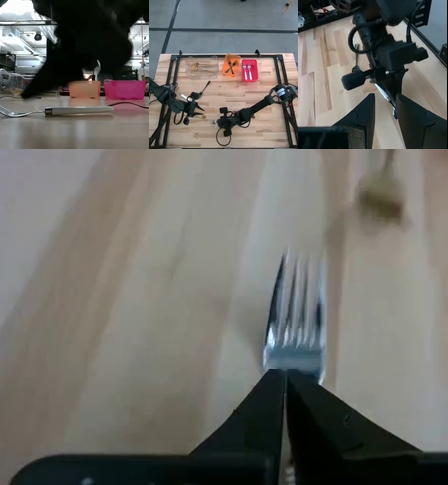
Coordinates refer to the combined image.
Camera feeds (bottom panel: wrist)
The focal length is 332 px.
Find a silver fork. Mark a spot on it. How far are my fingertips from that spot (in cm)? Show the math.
Where the fingertips would meet: pixel (291, 384), depth: about 10.9 cm
Silver fork: pixel (293, 316), depth: about 12.9 cm
Forward = object depth - fingertip depth = 12.9 - 10.9 = 2.0 cm
Right of the fingertips: about 0.3 cm
Down from the fingertips: about -2.3 cm
Straight-line distance = sqrt(forward^2 + right^2 + down^2) = sqrt(2.0^2 + 0.3^2 + (-2.3)^2) = 3.1 cm
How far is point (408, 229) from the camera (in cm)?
16.8
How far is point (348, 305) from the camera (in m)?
0.142
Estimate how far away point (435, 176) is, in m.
0.190
